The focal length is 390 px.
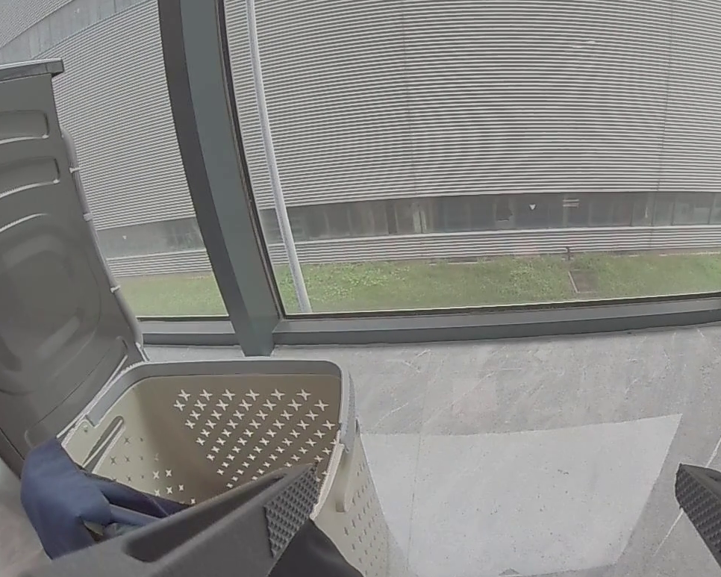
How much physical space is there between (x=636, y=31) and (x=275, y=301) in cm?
120.8

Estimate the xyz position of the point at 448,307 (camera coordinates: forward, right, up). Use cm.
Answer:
(110.5, 24.8, -5.5)

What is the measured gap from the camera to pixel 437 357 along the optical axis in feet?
3.317

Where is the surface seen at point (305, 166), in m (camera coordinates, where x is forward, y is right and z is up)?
(1.002, -0.149, 0.309)

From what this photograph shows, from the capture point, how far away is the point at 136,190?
3.725 ft

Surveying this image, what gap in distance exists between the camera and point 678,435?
0.586 meters

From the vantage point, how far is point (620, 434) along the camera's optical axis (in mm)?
641

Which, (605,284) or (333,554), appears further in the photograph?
(605,284)

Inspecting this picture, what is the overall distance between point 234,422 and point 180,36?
777mm

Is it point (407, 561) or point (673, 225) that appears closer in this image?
point (407, 561)

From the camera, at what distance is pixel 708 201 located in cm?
75.6

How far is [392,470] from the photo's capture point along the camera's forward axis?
730 millimetres

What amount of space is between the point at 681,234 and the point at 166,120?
1452 mm

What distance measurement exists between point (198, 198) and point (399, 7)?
63.3cm

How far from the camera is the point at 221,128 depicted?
938 mm

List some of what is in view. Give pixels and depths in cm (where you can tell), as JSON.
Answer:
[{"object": "blue garment", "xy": [61, 492]}, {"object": "beige laundry basket", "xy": [325, 405], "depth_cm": 54.1}]

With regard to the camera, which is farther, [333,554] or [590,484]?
[590,484]

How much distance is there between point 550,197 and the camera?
881 mm
